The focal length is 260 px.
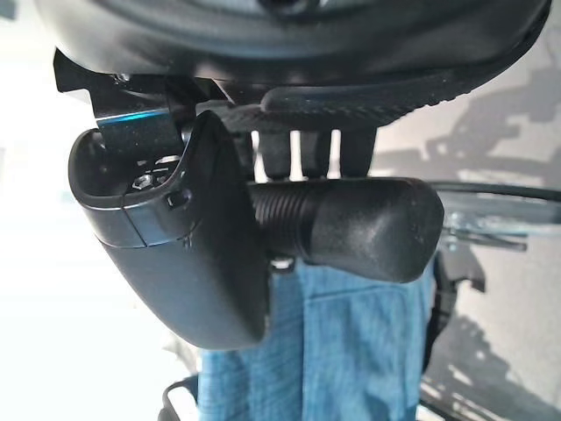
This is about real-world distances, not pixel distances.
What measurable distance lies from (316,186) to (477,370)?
2.824ft

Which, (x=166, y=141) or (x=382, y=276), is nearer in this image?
(x=166, y=141)

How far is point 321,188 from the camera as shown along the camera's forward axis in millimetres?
100

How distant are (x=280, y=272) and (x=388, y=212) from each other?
5.4 centimetres

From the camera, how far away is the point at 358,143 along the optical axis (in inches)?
4.40

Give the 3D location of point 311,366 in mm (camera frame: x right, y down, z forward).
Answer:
(29, 132, 238)

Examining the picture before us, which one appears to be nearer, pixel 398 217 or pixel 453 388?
pixel 398 217

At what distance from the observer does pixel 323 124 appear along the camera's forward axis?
8.2 cm

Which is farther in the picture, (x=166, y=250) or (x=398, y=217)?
(x=398, y=217)

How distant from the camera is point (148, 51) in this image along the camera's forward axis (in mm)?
48

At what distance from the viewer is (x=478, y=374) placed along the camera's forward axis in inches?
26.58

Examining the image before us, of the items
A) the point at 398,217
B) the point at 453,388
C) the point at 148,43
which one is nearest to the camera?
the point at 148,43

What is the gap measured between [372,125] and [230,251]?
0.193 ft

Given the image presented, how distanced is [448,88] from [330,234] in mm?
50

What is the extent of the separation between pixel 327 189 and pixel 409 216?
0.030 m

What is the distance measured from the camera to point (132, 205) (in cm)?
5.1

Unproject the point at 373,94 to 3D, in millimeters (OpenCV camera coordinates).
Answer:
(22, -29, 63)

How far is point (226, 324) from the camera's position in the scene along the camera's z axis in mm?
73

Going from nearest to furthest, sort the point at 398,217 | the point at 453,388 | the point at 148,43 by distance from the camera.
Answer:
the point at 148,43
the point at 398,217
the point at 453,388

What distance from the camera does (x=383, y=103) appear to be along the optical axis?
0.068 metres

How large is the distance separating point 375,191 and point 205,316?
6.3 cm

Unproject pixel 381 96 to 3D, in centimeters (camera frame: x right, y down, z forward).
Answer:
(2.5, -2.9, 6.3)

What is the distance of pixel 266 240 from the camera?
0.336 ft
